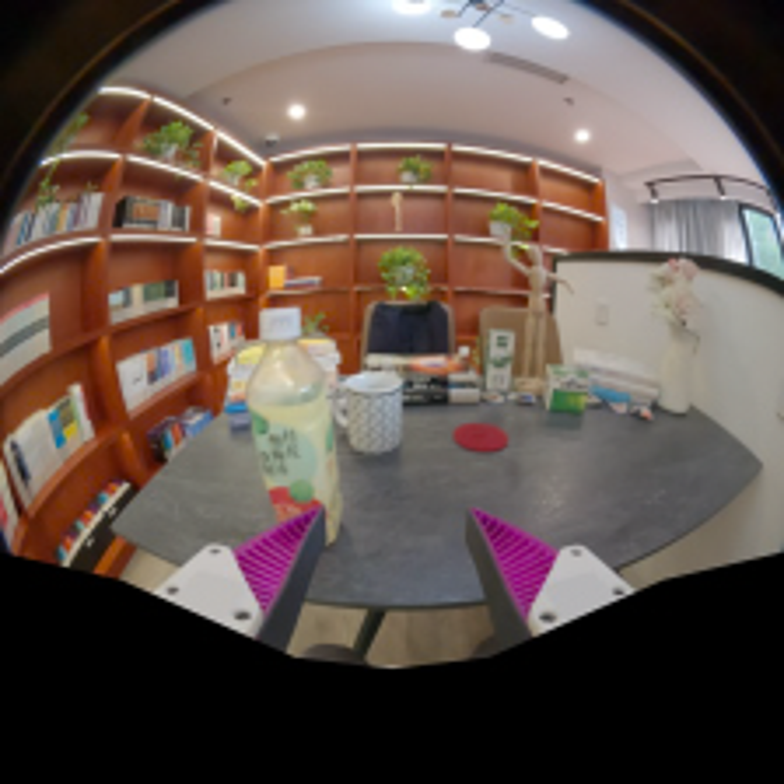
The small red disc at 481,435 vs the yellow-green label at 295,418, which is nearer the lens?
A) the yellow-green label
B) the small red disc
A) the yellow-green label
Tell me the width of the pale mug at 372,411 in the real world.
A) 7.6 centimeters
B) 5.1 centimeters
A) 7.6 centimeters
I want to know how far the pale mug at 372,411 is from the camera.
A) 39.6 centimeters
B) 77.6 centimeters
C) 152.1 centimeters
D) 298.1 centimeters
A) 39.6 centimeters
